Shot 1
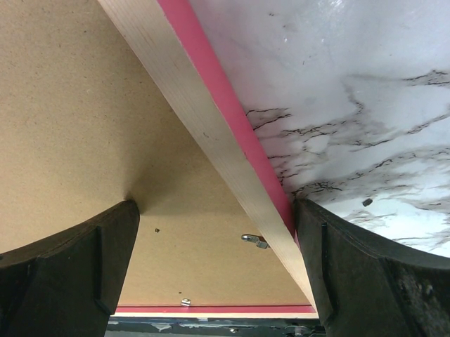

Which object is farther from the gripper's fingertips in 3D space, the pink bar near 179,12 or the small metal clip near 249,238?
pink bar
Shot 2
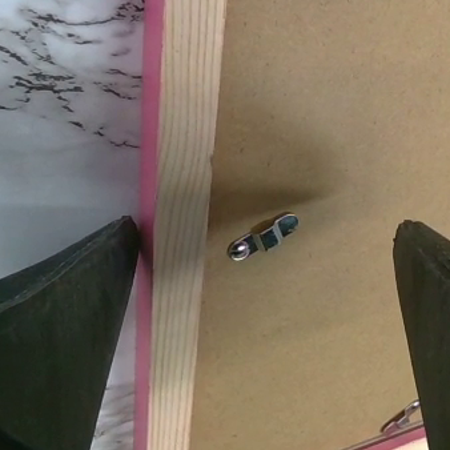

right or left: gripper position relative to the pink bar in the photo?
right
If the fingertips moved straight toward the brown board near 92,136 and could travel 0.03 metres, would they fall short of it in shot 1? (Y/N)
Y
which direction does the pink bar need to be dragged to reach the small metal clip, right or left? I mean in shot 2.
right
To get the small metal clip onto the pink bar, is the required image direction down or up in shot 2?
up
